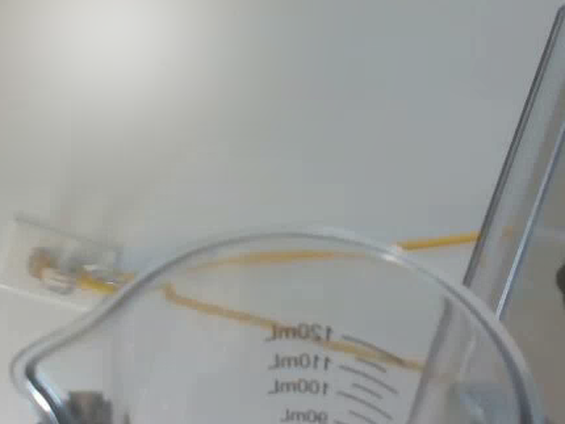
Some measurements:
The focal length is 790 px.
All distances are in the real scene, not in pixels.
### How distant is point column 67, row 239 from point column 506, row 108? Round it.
22 in

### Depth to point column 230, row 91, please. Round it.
36 in

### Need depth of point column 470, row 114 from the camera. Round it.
39 in

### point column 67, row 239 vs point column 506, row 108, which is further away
point column 506, row 108

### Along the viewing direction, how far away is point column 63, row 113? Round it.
34 in

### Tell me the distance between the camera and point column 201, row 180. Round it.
35 in

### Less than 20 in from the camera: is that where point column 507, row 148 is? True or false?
false

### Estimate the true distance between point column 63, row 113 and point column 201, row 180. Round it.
6 in

